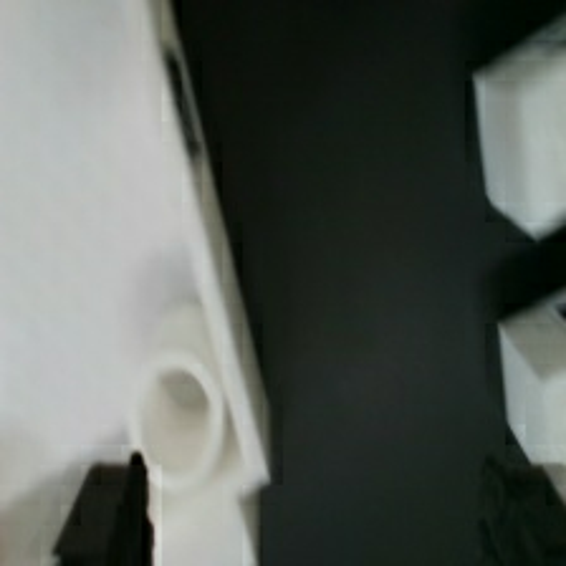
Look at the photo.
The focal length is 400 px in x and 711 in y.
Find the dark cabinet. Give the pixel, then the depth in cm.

No dark cabinet in view, so I can't say.

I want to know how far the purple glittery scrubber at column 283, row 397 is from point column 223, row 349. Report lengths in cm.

I can't tell, because I don't see any purple glittery scrubber.

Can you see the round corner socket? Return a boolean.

true

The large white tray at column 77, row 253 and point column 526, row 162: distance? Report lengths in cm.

About 16.2 cm apart.

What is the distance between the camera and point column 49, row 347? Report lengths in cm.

Looks like 16.2 cm.

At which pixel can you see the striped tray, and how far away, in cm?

I can't see the striped tray here.

